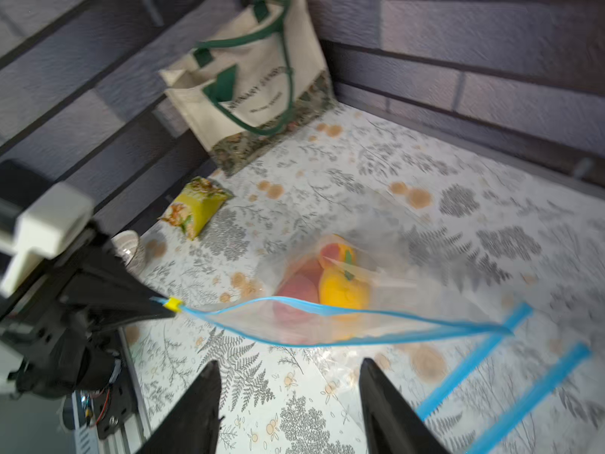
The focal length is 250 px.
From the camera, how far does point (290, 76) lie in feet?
1.752

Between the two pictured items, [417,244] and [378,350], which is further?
[417,244]

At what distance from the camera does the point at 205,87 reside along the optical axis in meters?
0.461

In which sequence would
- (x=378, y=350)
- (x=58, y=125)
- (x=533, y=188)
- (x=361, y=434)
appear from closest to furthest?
1. (x=361, y=434)
2. (x=378, y=350)
3. (x=533, y=188)
4. (x=58, y=125)

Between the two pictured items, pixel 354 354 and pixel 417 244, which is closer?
pixel 354 354

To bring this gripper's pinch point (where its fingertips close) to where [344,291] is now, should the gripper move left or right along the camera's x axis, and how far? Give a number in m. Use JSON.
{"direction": "right", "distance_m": 0.069}

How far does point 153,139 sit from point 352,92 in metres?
0.516

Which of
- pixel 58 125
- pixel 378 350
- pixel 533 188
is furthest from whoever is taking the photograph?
pixel 58 125

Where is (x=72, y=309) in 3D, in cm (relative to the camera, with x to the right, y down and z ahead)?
(-17.4, 5.8, 17.9)

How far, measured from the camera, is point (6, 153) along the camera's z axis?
44.8cm

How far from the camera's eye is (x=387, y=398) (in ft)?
0.250

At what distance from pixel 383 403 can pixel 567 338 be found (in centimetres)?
39.2

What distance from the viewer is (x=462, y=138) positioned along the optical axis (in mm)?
543

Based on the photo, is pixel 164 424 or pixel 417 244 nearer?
pixel 164 424

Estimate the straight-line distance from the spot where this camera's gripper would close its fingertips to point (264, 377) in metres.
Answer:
0.337

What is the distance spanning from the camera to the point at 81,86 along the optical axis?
1.549ft

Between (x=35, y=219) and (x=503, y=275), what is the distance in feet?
1.640

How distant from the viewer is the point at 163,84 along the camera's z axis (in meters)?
0.560

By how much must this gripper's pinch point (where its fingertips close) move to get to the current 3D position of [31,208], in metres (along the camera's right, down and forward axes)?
(-0.146, -0.061, 0.038)

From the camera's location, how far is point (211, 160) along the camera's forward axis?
0.712 m

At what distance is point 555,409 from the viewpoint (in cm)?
29.5

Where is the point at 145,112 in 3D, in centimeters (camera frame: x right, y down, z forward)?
(-36.3, -24.5, 56.2)

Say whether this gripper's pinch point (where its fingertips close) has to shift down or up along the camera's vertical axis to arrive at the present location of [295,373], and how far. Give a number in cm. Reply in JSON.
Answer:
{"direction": "down", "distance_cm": 15.2}

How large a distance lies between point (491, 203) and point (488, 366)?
0.771ft

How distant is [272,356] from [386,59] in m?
0.581

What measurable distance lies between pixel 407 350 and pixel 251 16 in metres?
0.648

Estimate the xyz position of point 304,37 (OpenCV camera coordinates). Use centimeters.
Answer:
(0.2, -36.6, 53.1)
